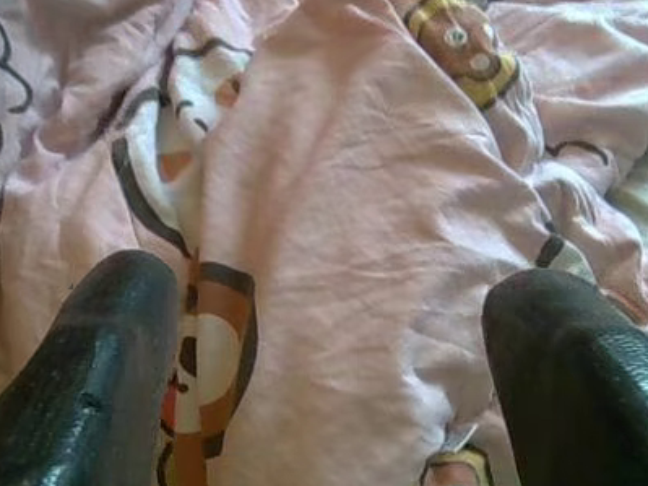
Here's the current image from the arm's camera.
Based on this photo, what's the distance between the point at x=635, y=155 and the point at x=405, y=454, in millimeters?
278 mm
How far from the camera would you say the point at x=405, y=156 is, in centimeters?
34 cm
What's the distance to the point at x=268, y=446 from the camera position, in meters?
0.29 m
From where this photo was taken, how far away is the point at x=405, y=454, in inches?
11 in
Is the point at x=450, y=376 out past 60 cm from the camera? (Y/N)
N
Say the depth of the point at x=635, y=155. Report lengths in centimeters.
45 cm
